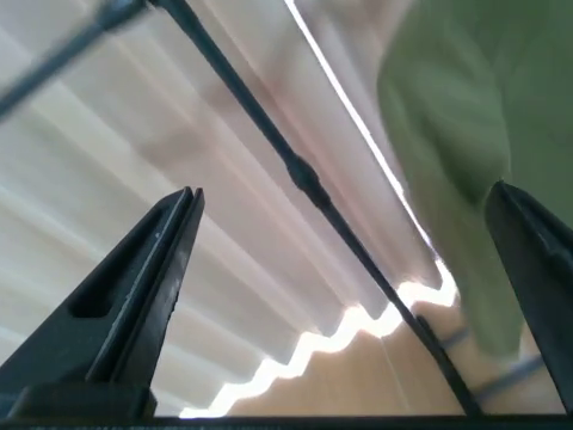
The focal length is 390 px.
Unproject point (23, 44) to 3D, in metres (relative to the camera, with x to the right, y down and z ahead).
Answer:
(-0.401, -0.260, 0.614)

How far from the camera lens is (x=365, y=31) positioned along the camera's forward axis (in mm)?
667

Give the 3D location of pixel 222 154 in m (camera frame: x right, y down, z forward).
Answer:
(-0.132, -0.125, 0.809)

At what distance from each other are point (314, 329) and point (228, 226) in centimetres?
54.8

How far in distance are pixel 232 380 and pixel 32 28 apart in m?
1.193

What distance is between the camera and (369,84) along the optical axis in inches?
28.27

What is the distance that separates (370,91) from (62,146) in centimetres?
59.2

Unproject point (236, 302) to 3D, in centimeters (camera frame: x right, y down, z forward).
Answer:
(-14.5, 25.4, 114.2)

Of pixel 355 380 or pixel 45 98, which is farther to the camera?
pixel 355 380

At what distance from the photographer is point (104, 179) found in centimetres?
81.8

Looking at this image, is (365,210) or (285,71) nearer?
(285,71)

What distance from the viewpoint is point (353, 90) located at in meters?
0.726

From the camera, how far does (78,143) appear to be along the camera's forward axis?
75.5 cm

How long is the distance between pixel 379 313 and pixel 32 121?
40.38 inches

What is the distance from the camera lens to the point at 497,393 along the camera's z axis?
0.962m

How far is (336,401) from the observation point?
1.204 meters

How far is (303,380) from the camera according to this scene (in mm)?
1309

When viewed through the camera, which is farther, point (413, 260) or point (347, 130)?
point (413, 260)

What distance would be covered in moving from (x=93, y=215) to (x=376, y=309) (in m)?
0.837

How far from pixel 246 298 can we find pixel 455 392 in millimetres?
626

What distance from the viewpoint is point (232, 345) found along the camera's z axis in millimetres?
1257
